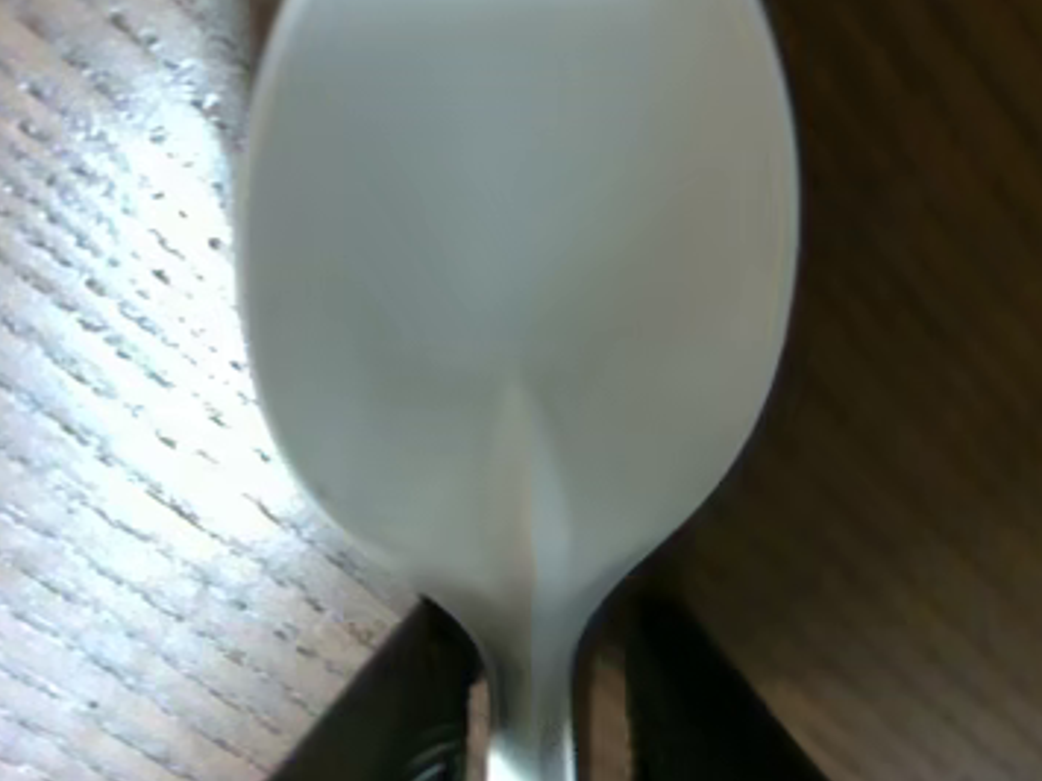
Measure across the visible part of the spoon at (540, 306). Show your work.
Real span ≈ 4.3 cm
Edge pixels: (245, 306), (788, 306)
Span in pixels = 788 − 245 = 543 px
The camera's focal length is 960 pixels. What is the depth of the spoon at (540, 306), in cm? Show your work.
Distance = focal length × real span ÷ span in pixels = 960 × 4.3 ÷ 543 = 7.6 cm
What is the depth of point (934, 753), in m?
0.107
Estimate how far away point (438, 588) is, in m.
0.086
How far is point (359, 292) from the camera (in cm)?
7.4
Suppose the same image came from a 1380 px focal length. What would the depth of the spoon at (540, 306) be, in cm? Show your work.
Distance = focal length × real span ÷ span in pixels = 1380 × 4.3 ÷ 543 = 10.9 cm
